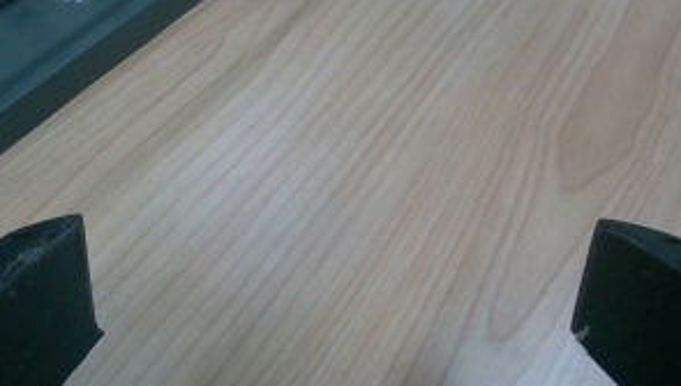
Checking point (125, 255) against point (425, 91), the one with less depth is point (125, 255).
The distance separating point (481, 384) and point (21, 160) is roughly 15 centimetres.
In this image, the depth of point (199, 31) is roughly 19 centimetres.
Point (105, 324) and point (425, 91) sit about 13 centimetres from each other.
